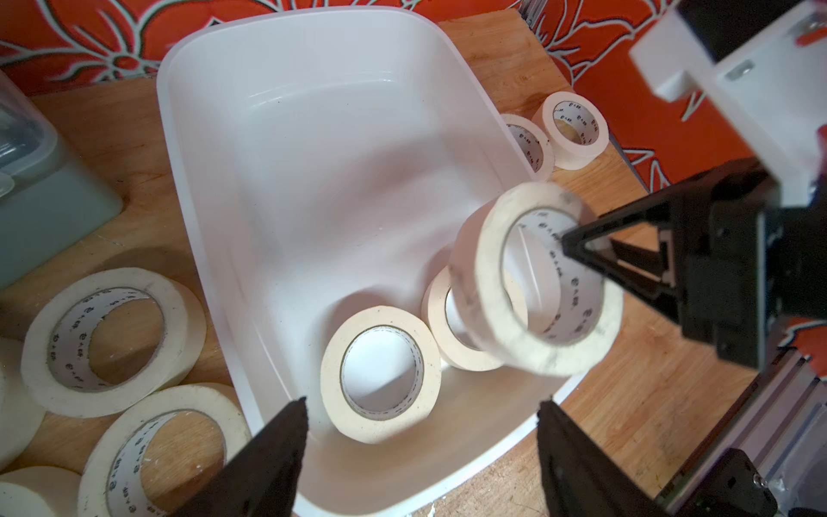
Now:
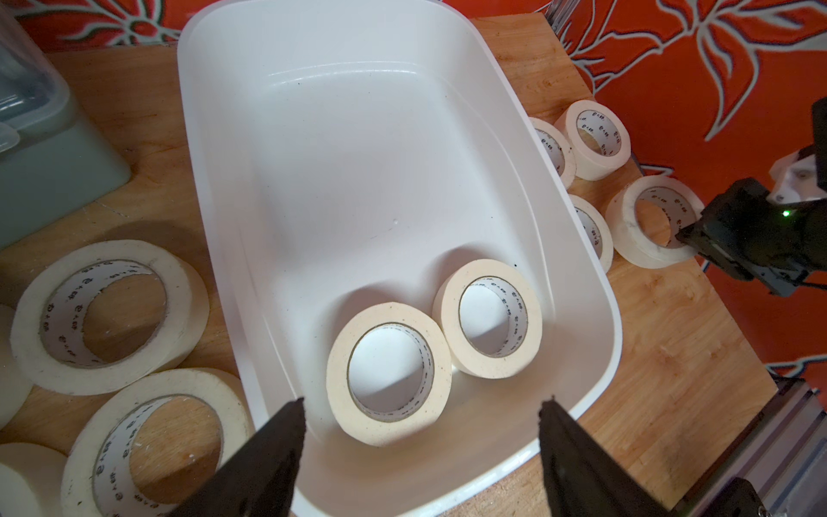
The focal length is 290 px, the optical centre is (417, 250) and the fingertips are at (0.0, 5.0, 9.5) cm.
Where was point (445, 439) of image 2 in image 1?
[438, 432]
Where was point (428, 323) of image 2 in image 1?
[416, 323]
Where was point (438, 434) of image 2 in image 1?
[431, 429]
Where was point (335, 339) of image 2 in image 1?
[326, 345]
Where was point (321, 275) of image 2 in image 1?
[310, 285]
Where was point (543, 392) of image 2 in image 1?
[530, 381]
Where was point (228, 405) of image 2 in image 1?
[228, 416]
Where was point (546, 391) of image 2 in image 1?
[533, 379]
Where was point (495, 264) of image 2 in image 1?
[477, 262]
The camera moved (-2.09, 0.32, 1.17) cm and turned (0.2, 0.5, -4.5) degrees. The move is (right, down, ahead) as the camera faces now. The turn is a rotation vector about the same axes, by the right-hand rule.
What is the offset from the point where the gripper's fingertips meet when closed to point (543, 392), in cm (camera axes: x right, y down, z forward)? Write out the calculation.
In image 1: (530, 381)
Lens distortion: small
Corrected for the turn = (530, 381) rotated by (-0.2, -0.5, 4.5) degrees = (517, 390)
Shift in x = 517 − 543 = -26 px
Pixels from centre = 517 − 417 = 100 px
Depth = (focal length × move right − pixels from centre × move ahead) ÷ shift = (290 × (-2.09) − 100 × 1.17) ÷ (-26) = (-606.1 − 117) ÷ (-26) = -723.1 ÷ (-26) = 27.8 cm
Right of the camera ≈ 12.1 cm
Down from the camera ≈ 12.8 cm
Offset = (right, down, depth) − fingertips = (12.1, 12.8, 27.8) − (0.0, 5.0, 9.5) = (12.1, 7.8, 18.3) cm
Would the fingertips close on that exact spot? no
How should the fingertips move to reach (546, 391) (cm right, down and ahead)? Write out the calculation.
In image 1: (533, 379)
Lens distortion: small
Corrected for the turn = (533, 379) rotated by (-0.2, -0.5, 4.5) degrees = (520, 388)
Shift in x = 520 − 546 = -26 px
Pixels from centre = 520 − 417 = 103 px
Depth = (focal length × move right − pixels from centre × move ahead) ÷ shift = (290 × (-2.09) − 103 × 1.17) ÷ (-26) = (-606.1 − 120.51) ÷ (-26) = -726.61 ÷ (-26) = 27.9 cm
Right of the camera ≈ 12.5 cm
Down from the camera ≈ 12.7 cm
Offset = (right, down, depth) − fingertips = (12.5, 12.7, 27.9) − (0.0, 5.0, 9.5) = (12.5, 7.7, 18.4) cm
Would the fingertips close on that exact spot? no
